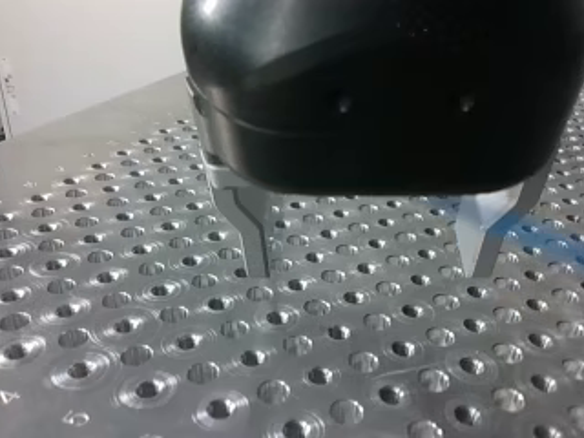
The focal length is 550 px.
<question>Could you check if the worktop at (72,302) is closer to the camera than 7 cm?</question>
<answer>No</answer>
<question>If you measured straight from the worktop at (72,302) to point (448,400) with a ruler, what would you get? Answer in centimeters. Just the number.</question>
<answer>11.7</answer>
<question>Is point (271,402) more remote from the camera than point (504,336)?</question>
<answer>No</answer>
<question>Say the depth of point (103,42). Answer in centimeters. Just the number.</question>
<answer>137.9</answer>
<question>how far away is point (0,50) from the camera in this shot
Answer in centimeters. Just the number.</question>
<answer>149.8</answer>
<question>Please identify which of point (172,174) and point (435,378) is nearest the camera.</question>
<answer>point (435,378)</answer>
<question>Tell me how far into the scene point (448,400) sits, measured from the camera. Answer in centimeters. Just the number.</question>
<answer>14.4</answer>
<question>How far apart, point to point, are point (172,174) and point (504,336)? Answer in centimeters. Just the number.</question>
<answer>17.0</answer>
